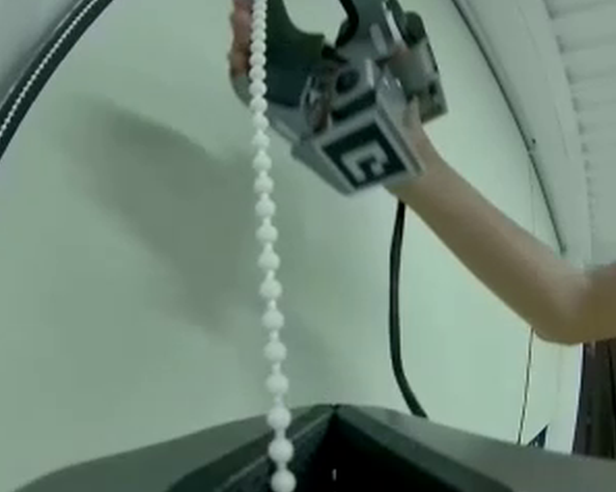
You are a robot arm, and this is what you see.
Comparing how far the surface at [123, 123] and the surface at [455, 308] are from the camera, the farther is the surface at [455, 308].
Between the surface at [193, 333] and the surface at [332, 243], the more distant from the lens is the surface at [332, 243].
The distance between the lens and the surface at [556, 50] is 1074 mm.
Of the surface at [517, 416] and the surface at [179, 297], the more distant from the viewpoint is the surface at [517, 416].
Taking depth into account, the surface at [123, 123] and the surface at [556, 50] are 1758 mm apart.
